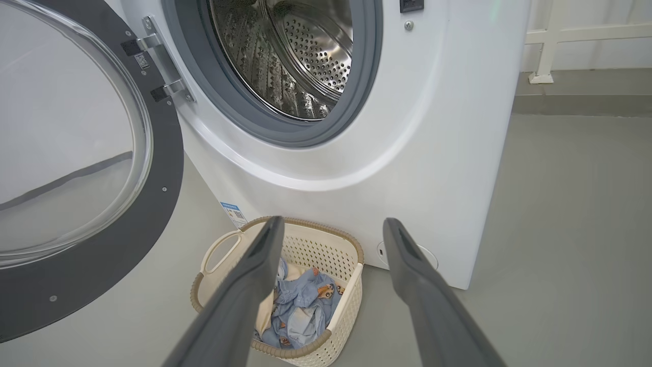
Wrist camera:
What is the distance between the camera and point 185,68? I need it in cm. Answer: 40.8 cm
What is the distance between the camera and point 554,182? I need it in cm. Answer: 59.1 cm
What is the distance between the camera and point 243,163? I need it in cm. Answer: 49.2 cm
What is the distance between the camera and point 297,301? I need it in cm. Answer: 44.4 cm
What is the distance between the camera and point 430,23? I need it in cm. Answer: 22.7 cm
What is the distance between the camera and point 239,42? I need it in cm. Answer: 45.8 cm
